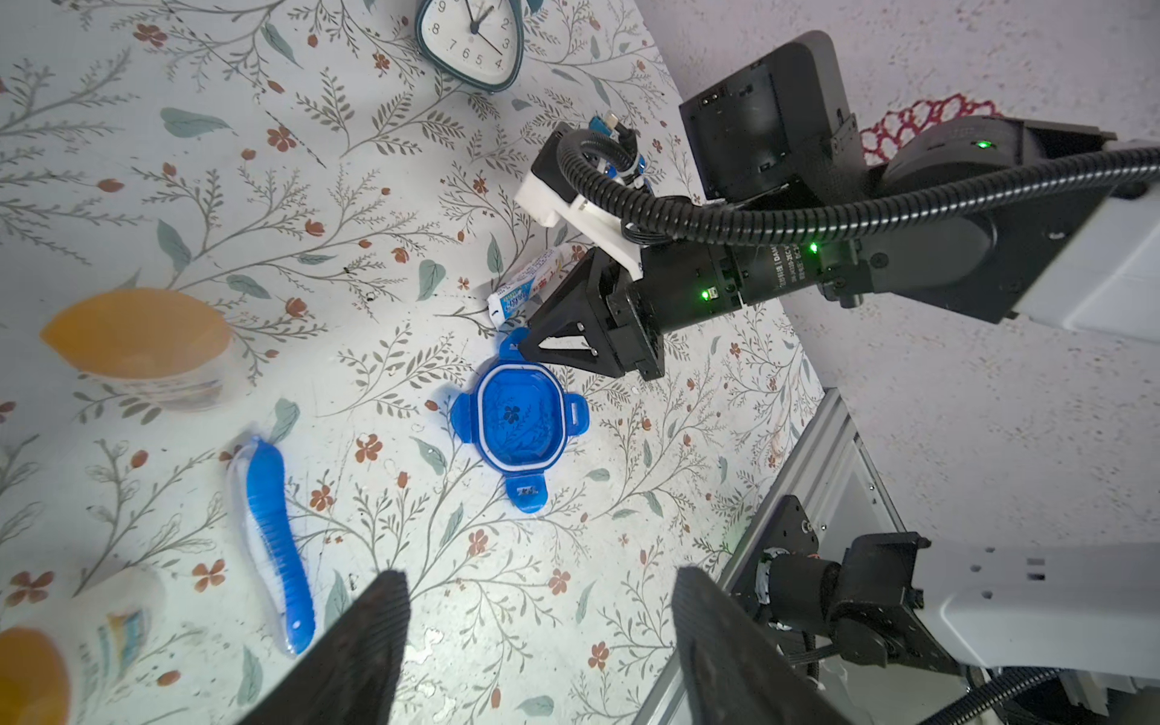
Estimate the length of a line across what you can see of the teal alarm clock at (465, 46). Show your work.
Real span ≈ 8.4 cm
Edges: (418, 46), (522, 46)
Span in the image = 522 − 418 = 104 px
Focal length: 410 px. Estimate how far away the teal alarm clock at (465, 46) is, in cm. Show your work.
Distance from the camera = focal length × real span / span in the image = 410 × 8.4 / 104 = 33.1 cm
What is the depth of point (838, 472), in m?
0.543
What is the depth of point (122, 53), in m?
0.234
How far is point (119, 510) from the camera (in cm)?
19.5
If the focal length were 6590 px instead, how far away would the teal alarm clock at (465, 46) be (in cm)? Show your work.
Distance from the camera = focal length × real span / span in the image = 6590 × 8.4 / 104 = 532.3 cm
